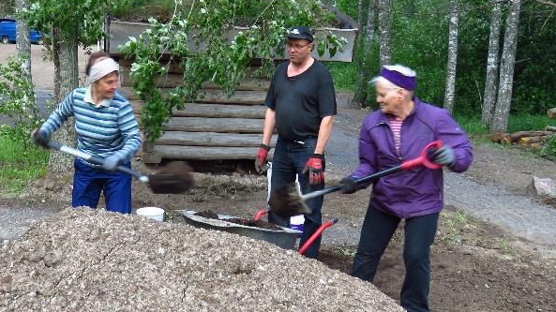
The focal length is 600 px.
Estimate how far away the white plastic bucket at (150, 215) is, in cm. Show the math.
Endpoints: (135, 210), (164, 218)
Physical size ≈ 20.5 cm
Apparent size = sqrt((164 - 135)^2 + (218 - 210)^2) = 30 px
Depth = focal length * physical size / apparent size = 600 * 20.5 / 30 = 410.0 cm
